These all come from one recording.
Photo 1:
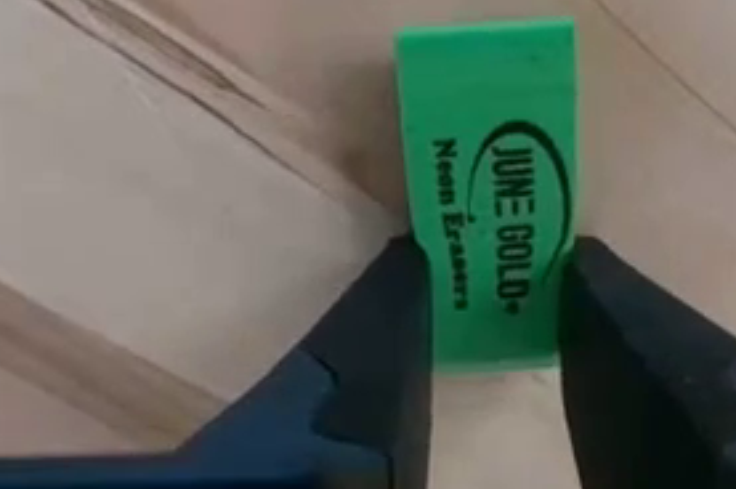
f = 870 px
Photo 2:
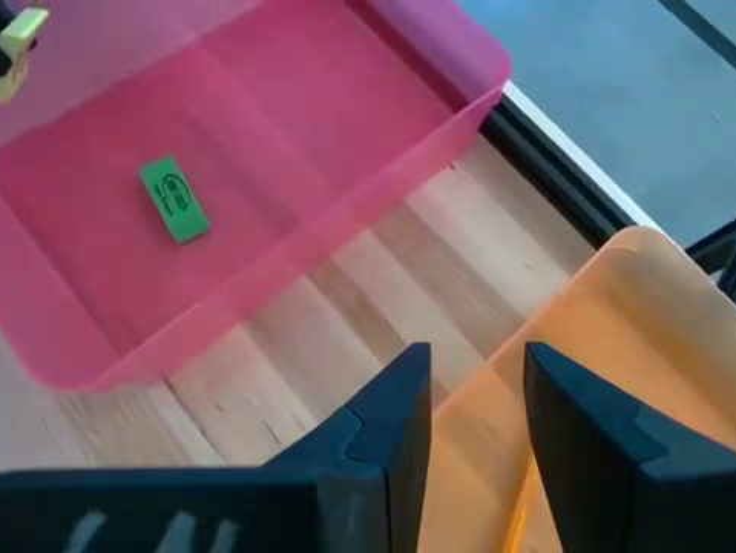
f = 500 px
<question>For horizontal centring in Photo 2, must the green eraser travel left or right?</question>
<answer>right</answer>
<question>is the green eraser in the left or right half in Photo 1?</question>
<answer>right</answer>
